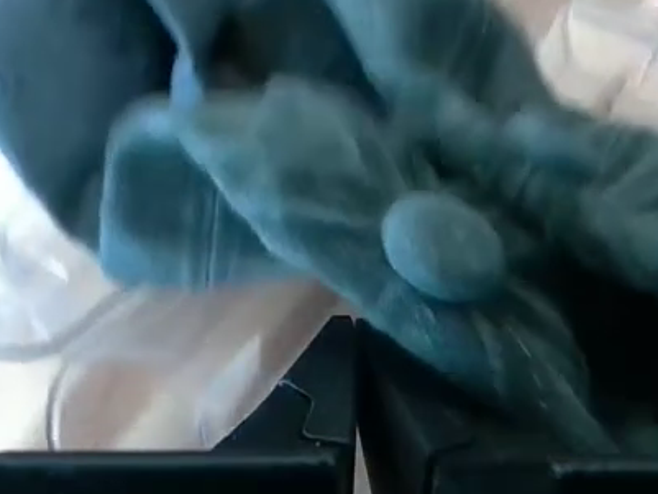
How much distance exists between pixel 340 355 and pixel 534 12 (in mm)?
299

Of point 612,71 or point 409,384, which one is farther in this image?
point 612,71

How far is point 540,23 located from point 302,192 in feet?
0.91

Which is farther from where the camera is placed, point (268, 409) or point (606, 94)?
point (606, 94)

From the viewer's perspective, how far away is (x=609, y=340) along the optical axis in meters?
0.10

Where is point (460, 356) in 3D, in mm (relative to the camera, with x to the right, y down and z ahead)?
(20, 17, 83)

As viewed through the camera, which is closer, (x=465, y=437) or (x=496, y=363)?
(x=465, y=437)

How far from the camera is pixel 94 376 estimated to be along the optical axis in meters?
0.26

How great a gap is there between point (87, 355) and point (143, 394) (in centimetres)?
3.8

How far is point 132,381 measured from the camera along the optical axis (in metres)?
0.26

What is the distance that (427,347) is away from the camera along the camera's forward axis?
0.277 feet

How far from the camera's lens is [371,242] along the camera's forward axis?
9.2cm

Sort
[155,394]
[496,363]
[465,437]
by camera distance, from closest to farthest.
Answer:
[465,437] → [496,363] → [155,394]

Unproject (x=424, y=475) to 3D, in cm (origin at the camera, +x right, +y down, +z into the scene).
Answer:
(1.1, 2.7, 6.3)

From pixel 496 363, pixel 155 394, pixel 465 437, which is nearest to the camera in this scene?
pixel 465 437

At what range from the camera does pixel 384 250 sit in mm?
90

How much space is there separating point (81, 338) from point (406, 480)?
24.3 centimetres

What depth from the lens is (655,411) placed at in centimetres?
10.2

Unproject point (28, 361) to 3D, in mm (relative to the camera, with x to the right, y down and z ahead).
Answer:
(-156, 59, 268)

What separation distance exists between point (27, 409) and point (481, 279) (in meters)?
0.26

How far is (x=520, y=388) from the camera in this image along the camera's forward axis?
0.275ft

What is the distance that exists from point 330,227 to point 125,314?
0.693 ft

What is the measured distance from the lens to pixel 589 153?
101 millimetres
